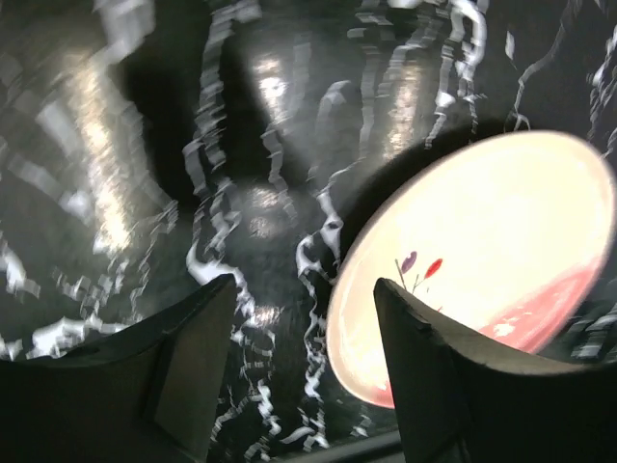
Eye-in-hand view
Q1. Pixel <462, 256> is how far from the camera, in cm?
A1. Approximately 23.7 centimetres.

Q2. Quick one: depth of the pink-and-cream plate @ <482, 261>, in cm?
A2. I'd say 24.5 centimetres.

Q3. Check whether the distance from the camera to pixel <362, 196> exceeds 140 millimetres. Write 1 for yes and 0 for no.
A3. 1

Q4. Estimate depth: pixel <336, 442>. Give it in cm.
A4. Pixel <336, 442> sits about 30.2 centimetres away.

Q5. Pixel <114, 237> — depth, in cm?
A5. Somewhere near 16.5 centimetres.

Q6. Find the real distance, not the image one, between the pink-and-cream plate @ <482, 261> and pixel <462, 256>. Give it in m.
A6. 0.019 metres or so.

